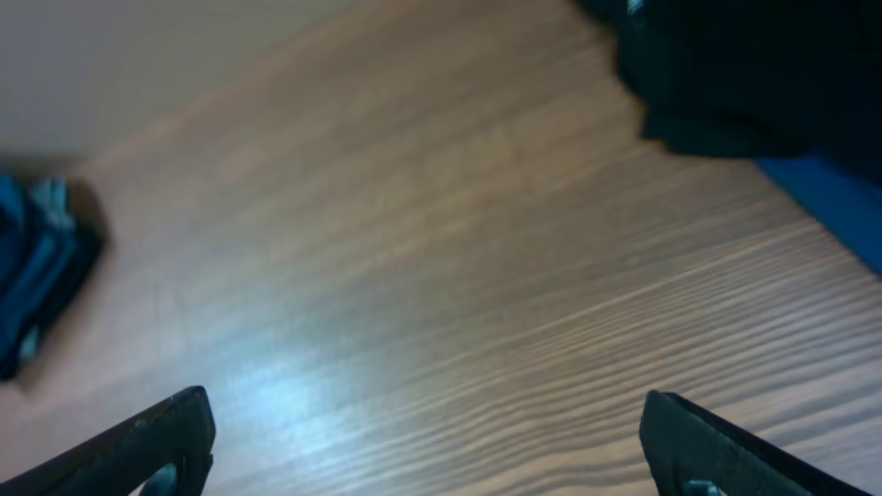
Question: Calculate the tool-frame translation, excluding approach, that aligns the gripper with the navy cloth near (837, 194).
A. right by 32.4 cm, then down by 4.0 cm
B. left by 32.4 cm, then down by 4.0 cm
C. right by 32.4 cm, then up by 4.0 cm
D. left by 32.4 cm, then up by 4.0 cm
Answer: A.

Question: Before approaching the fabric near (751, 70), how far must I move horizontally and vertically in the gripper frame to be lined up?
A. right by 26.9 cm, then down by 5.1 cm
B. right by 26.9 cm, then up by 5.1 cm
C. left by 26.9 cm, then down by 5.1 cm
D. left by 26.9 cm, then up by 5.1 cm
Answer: B.

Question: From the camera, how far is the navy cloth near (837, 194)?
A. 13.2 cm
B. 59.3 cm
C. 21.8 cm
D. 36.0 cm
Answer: D.

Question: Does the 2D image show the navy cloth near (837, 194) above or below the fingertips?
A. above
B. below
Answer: A.

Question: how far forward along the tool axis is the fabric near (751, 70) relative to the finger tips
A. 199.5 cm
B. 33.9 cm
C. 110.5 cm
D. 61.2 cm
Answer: B.

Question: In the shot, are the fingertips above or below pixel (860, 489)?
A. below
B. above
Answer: B.

